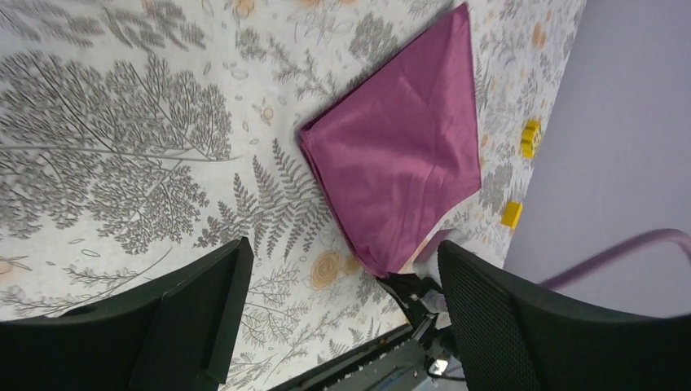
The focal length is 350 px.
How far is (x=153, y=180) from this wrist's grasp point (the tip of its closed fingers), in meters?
0.118

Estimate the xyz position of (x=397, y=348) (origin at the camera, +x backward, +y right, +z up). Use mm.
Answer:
(-506, 73, -216)

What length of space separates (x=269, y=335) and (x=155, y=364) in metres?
0.238

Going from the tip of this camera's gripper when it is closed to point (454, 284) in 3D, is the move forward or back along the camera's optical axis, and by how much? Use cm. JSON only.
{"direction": "back", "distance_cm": 2.5}

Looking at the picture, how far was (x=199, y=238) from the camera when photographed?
22.5cm

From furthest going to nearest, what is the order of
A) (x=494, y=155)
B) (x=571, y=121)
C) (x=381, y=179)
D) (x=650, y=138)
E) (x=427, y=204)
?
(x=571, y=121), (x=650, y=138), (x=494, y=155), (x=427, y=204), (x=381, y=179)

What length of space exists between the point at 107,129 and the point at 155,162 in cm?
2.8

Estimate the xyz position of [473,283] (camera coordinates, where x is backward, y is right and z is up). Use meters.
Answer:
(-0.105, 0.038, -0.025)

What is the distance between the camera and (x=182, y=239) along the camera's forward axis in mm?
216

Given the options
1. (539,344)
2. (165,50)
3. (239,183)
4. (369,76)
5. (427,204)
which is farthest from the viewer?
(427,204)

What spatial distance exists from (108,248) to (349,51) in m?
0.212

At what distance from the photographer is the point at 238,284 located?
131 mm

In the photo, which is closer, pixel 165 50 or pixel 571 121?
pixel 165 50

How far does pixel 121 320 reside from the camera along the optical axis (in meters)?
0.065

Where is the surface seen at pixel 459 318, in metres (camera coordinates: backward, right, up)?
(-0.119, 0.038, -0.041)

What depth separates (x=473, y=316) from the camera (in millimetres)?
105

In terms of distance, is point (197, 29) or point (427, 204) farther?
point (427, 204)

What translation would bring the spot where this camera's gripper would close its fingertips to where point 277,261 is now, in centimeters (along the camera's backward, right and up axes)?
(-13.3, -5.4, -3.1)

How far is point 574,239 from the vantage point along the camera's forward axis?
80.0cm

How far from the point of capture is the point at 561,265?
2.688 ft

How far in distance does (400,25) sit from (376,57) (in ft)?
0.137

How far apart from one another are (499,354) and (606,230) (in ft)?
2.818

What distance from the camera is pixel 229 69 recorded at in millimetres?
208

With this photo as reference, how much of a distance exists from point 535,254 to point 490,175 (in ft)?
1.247

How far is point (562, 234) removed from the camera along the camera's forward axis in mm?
815

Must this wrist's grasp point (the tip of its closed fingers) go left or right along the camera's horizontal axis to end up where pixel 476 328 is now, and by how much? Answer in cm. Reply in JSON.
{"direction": "right", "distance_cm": 4.1}

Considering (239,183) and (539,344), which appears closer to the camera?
(539,344)
